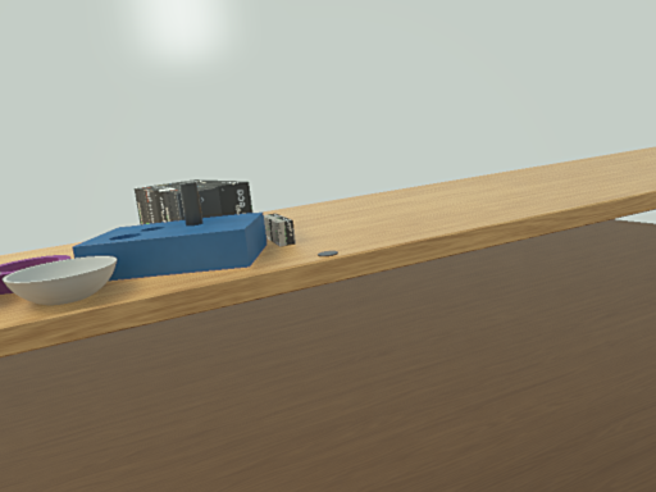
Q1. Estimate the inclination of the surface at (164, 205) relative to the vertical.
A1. 0°

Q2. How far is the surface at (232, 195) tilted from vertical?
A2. 0°

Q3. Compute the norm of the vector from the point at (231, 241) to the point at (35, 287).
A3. 21.1 cm

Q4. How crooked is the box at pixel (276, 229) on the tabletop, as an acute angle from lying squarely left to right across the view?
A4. 71°

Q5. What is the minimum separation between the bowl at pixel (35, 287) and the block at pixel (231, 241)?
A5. 1.0 cm

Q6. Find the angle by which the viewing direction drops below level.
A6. 11°

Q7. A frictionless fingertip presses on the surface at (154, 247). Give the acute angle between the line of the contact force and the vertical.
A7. 90°

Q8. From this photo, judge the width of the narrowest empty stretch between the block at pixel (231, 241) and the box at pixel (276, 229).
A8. 0.9 cm

